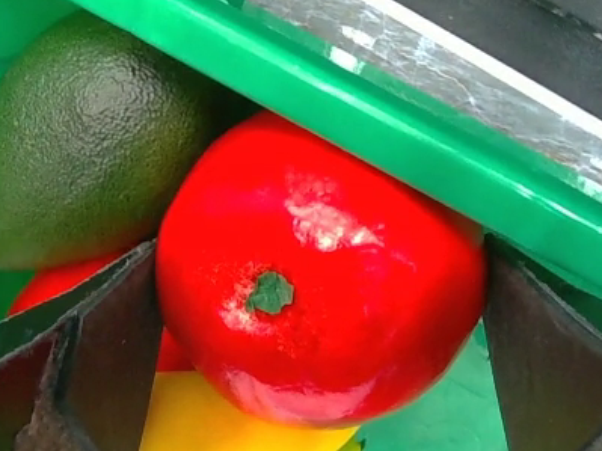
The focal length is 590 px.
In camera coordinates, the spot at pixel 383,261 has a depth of 4.5in.
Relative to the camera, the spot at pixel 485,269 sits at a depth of 5.2in.
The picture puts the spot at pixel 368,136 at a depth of 4.2in.
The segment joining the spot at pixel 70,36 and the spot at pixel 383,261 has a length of 3.6in.
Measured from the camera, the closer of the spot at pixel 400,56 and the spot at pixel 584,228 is the spot at pixel 584,228.
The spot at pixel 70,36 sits 5.4in from the camera.
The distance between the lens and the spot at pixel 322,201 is 4.5in.
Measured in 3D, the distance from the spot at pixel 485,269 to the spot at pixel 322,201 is 1.7in.
